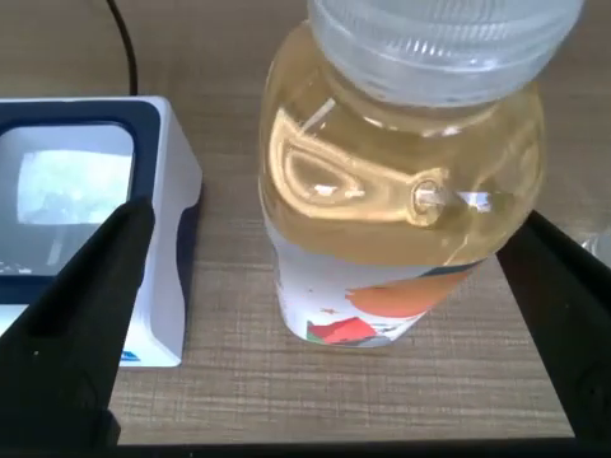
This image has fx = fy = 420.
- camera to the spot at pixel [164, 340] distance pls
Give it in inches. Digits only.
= 7.1
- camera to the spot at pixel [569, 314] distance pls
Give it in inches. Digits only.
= 3.5
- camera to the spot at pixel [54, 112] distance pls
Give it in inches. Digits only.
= 7.1
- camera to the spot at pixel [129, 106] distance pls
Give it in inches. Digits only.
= 7.2
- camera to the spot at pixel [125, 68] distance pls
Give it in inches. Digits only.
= 10.7
